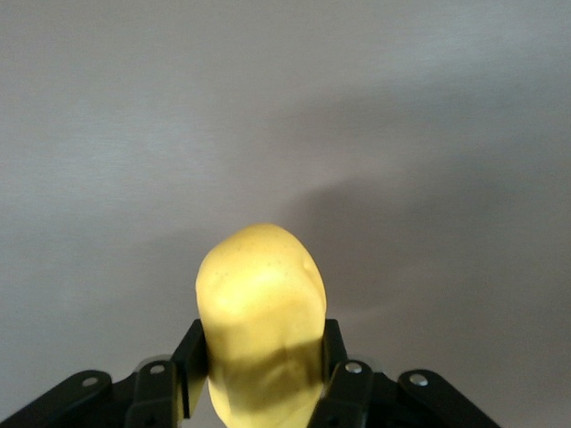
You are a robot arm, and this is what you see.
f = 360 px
* **farther one between the spot at pixel [114, 111] and the potato at [259, 329]:** spot at pixel [114, 111]
* **depth of the spot at pixel [386, 99] (centimeters):** 22
* **the spot at pixel [487, 421] camera distance (centimeters):** 9
* **less depth (the spot at pixel [223, 26] vs the spot at pixel [461, 365]):** spot at pixel [223, 26]
